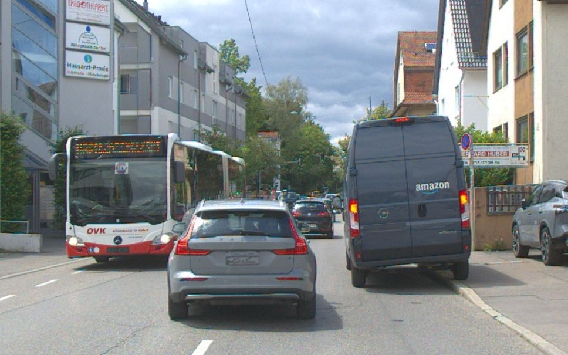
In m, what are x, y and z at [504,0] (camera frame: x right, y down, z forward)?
(8.40, -6.39, 36.03)

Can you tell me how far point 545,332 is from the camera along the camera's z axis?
10.5m

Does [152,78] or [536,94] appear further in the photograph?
[152,78]

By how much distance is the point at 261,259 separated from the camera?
1094 centimetres

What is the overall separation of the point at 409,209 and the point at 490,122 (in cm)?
2342

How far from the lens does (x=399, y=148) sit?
15.8 metres

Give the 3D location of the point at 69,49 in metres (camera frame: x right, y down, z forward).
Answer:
(-8.64, -4.89, 38.40)

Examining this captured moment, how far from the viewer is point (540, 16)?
2957 cm

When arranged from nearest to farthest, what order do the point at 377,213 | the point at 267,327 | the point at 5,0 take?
the point at 267,327 → the point at 377,213 → the point at 5,0

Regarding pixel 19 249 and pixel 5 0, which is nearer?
pixel 19 249

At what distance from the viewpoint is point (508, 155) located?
29.7 meters

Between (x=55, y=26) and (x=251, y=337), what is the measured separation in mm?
30296

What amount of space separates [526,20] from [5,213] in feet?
58.5

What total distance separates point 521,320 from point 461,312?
3.68ft

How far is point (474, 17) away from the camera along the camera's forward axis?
4680 centimetres

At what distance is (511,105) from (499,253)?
13105 millimetres

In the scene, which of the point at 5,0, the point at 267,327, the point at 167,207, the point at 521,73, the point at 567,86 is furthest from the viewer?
the point at 5,0

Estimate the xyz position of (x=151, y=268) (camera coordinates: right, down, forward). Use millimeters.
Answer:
(-2960, 1946, 21268)

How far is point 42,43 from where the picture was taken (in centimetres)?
4245

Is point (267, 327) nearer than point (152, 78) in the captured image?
Yes

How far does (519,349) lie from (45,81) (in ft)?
118

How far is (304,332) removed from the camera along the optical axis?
10926mm

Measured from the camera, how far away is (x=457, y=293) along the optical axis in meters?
15.2
